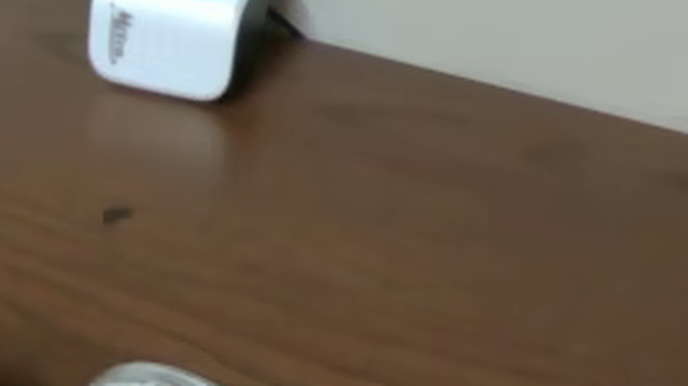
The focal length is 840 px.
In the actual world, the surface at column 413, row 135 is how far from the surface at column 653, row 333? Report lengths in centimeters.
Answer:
Best guess: 20.3 centimeters.
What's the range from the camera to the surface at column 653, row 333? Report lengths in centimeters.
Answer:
39.4 centimeters or so.
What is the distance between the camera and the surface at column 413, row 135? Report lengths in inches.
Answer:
Looks like 20.9 inches.
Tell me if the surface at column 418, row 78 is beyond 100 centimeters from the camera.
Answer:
No.
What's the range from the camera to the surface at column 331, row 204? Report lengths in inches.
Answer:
About 17.8 inches.
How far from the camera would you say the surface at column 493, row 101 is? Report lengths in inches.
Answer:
It's roughly 23.2 inches from the lens.
